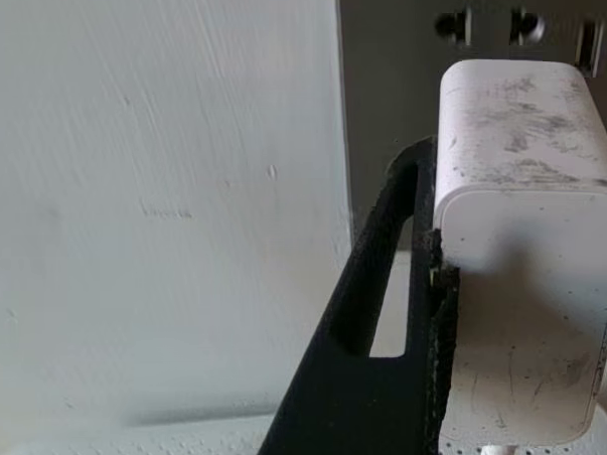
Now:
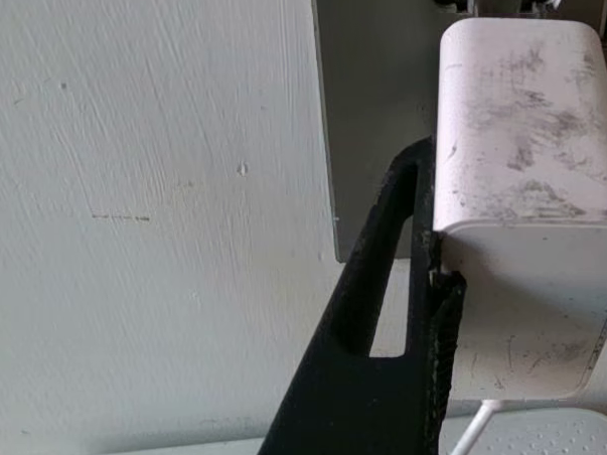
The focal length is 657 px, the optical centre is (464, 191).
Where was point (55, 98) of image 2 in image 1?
[119, 109]
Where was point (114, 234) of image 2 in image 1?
[160, 226]
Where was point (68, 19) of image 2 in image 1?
[135, 44]
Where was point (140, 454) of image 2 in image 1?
[172, 425]
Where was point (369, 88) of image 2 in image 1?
[383, 103]
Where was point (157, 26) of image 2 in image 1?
[207, 51]
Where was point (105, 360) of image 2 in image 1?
[145, 339]
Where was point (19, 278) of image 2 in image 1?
[77, 264]
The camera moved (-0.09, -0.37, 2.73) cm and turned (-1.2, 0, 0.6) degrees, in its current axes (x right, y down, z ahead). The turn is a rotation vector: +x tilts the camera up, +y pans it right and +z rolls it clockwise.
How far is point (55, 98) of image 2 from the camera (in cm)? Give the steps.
In image 1: (119, 109)
Lens distortion: small
Without the rotation = (119, 109) rotated by (1.2, 0, -0.6) degrees = (117, 99)
Disparity in x = 117 - 55 = 62 px
Pixels from centre = 117 - 464 = -347 px
Depth = (focal length * move right - pixels from centre * move ahead) / disparity = (657 * (-0.09) - (-347) * 2.73) / 62 = (-59.13 - (-947.31)) / 62 = 888.18 / 62 = 14.3 cm
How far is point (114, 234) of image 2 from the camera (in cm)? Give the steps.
In image 1: (160, 226)
Lens distortion: small
Without the rotation = (160, 226) rotated by (1.2, 0, -0.6) degrees = (161, 215)
Disparity in x = 161 - 114 = 47 px
Pixels from centre = 161 - 464 = -303 px
Depth = (focal length * move right - pixels from centre * move ahead) / disparity = (657 * (-0.09) - (-303) * 2.73) / 47 = (-59.13 - (-827.19)) / 47 = 768.06 / 47 = 16.3 cm
